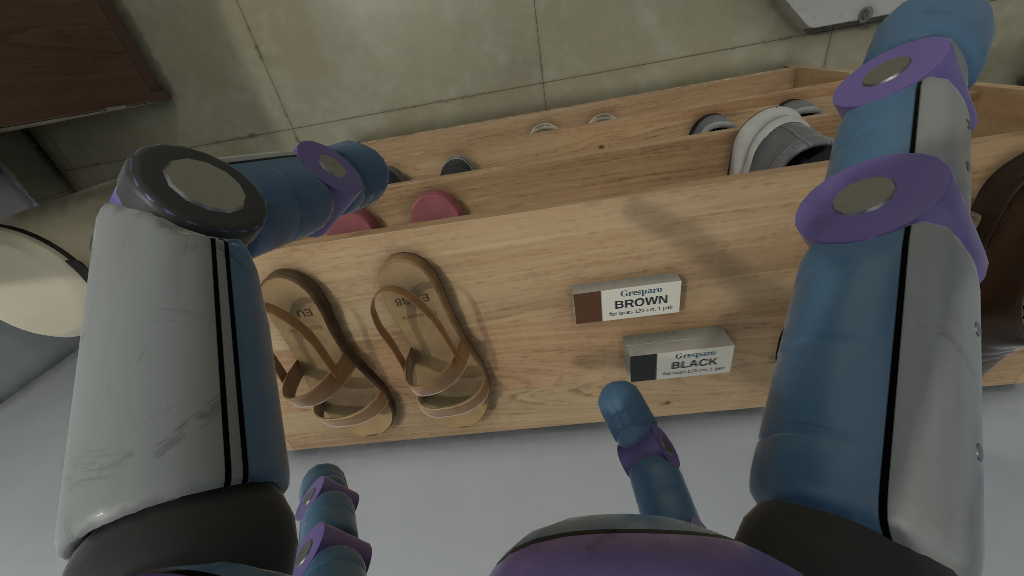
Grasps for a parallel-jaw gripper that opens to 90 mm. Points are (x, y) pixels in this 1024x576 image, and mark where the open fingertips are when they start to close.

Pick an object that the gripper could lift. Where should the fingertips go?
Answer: [[621, 320], [629, 268]]

